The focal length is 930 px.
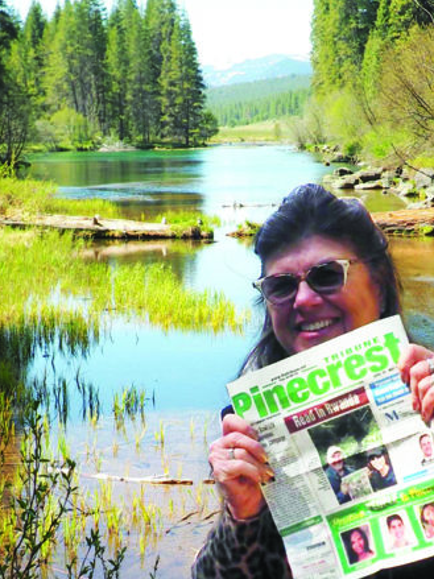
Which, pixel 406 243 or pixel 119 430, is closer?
pixel 119 430

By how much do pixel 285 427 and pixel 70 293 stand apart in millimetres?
13084

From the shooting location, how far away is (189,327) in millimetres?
12779

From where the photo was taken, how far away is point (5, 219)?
21.6 meters

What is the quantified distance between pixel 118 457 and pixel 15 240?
11962 mm

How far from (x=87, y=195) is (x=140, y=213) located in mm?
7033

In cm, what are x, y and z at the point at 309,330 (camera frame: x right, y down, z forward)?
(20, 9, 198)

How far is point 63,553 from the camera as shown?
5.59m

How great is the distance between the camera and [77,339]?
38.2 feet

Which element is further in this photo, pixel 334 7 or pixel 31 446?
pixel 334 7

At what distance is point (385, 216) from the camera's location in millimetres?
23805

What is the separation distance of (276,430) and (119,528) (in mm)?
4464

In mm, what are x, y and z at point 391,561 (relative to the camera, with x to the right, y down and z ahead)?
(304, 475, 1619)

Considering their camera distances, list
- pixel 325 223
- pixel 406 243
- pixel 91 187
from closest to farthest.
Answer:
pixel 325 223 → pixel 406 243 → pixel 91 187

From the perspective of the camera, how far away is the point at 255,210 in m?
28.5

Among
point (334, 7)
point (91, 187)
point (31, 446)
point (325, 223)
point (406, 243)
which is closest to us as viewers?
point (325, 223)

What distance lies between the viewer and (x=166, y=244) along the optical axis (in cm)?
2165

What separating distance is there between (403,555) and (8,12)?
1902 inches

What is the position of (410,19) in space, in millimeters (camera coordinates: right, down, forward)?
(12339, -17210, 58637)

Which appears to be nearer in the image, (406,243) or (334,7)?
(406,243)

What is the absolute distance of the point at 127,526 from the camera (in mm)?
5987

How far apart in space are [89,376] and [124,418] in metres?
1.58

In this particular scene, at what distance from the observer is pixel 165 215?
24742 mm
